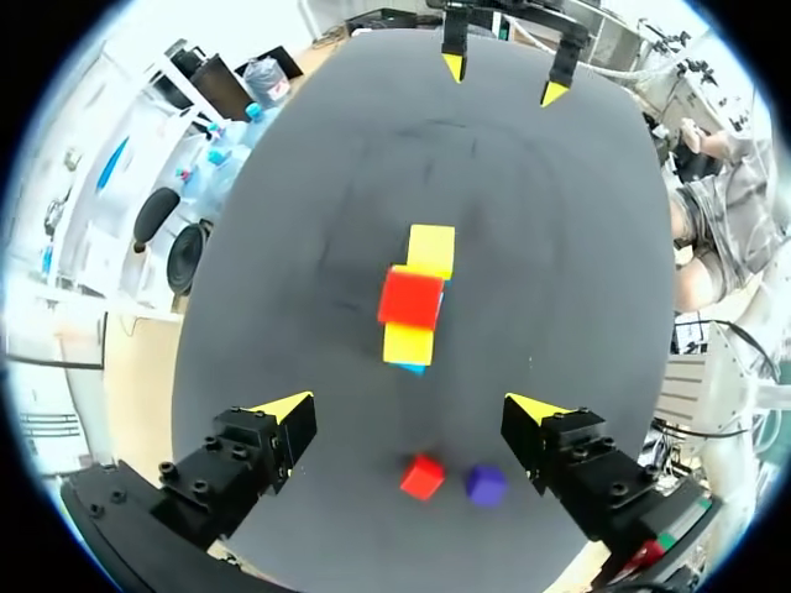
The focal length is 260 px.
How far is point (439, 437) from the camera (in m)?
0.23
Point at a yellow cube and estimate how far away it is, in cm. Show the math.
Pixel: (408, 345)
Endpoints: (383, 342), (431, 346)
Size in pixels = √((431 - 383)² + (346 - 342)²) = 48 px
Actual size ≈ 3.0 cm
Distance = focal length · actual size / size in pixels = 260 · 3.0 / 48 = 16.2 cm
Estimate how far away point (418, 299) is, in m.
0.14
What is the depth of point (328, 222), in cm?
28.1
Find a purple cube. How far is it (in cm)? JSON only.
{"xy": [487, 481], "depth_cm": 19.3}
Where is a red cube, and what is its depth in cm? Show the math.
Pixel: (410, 295)
Endpoints: (382, 295), (438, 305)
Size in pixels = √((438 - 382)² + (305 - 295)²) = 57 px
Actual size ≈ 3.0 cm
Distance = focal length · actual size / size in pixels = 260 · 3.0 / 57 = 13.7 cm
